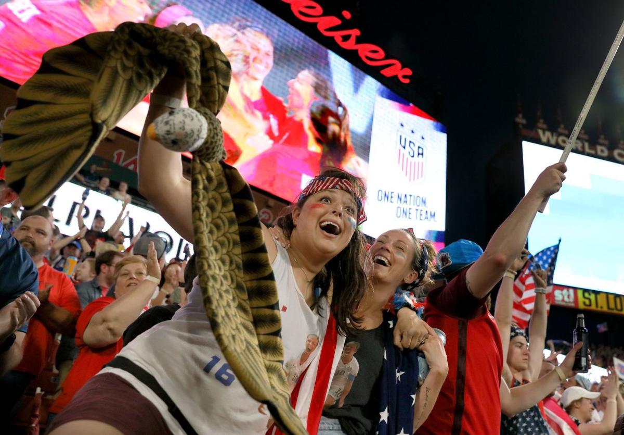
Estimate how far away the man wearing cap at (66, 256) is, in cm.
505.5
